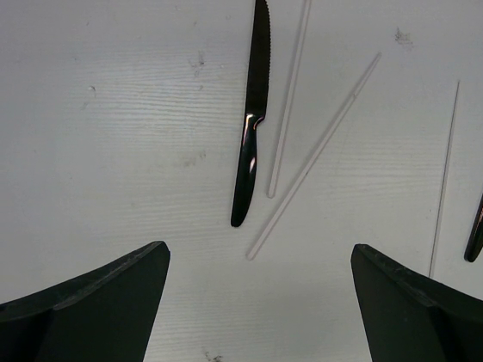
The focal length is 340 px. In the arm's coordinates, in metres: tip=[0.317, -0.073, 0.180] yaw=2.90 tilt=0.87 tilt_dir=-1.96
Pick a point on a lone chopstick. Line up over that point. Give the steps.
Lone chopstick: at (443, 172)
Where the gripper would land: (237, 226)
Error right in the picture ≈ 0.207 m
Error up in the picture ≈ 0.053 m
Picture right, in the arm's axes = (cos(yaw), sin(yaw)) = (cos(2.90), sin(2.90)) = (-0.971, 0.239)
Picture up, in the arm's axes = (-sin(yaw), cos(yaw)) = (-0.239, -0.971)
Move = error right × picture right + error up × picture up = 0.207 × (-0.971, 0.239) + 0.053 × (-0.239, -0.971) = (-0.214, -0.002) m
Target = tip + move = (0.317, -0.073) + (-0.214, -0.002) = (0.103, -0.075) m
Distance to move = √((-0.214)² + (-0.002)²) = 0.214 m
Lined up before the move (within 0.02 m)? 0.214 ≥ 0.02, so no
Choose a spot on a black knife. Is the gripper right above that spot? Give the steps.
Black knife: at (250, 129)
Where the gripper would land: (237, 226)
Error right in the picture ≈ 0.012 m
Error up in the picture ≈ 0.088 m
Picture right, in the arm's axes = (cos(yaw), sin(yaw)) = (cos(2.90), sin(2.90)) = (-0.971, 0.239)
Picture up, in the arm's axes = (-sin(yaw), cos(yaw)) = (-0.239, -0.971)
Move = error right × picture right + error up × picture up = 0.012 × (-0.971, 0.239) + 0.088 × (-0.239, -0.971) = (-0.033, -0.083) m
Target = tip + move = (0.317, -0.073) + (-0.033, -0.083) = (0.284, -0.156) m
Distance to move = √((-0.033)² + (-0.083)²) = 0.089 m
Lined up (within 0.02 m)? 0.089 ≥ 0.02, so no
